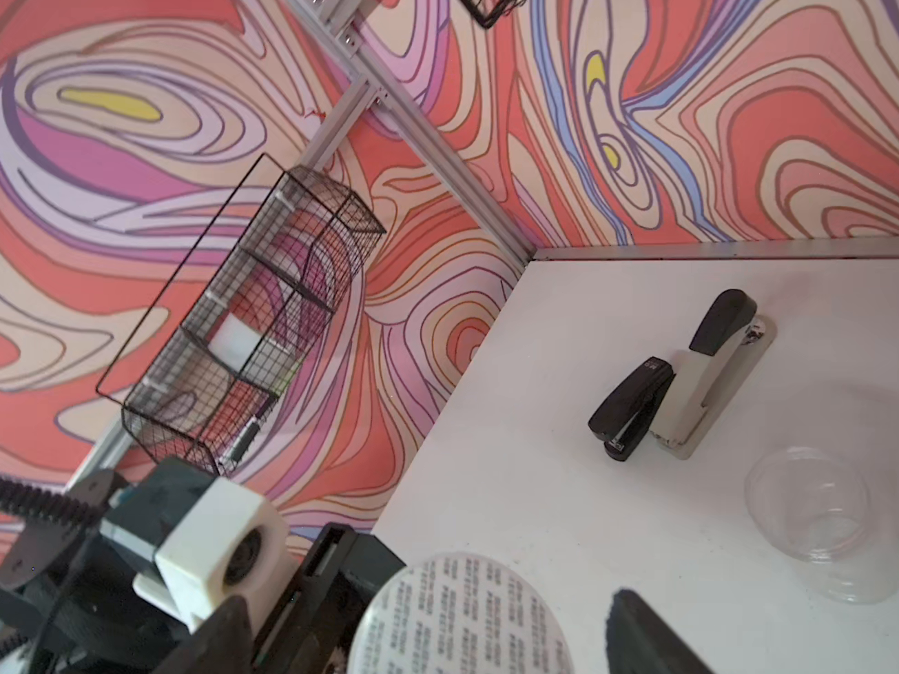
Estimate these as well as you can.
1. Which side edge, right or left, could the stapler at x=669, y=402 reach only after the longer sideways trip?
Left.
2. Were both items moved onto the same ray from the camera without changing their distances, which would be the occluded one, the round white printed disc or the stapler?
The stapler.
3. Would turning the camera right swing it away from or toward the stapler?
Toward.
4. Would the stapler lead if the round white printed disc and the stapler got reeled in toward the camera together?
No.
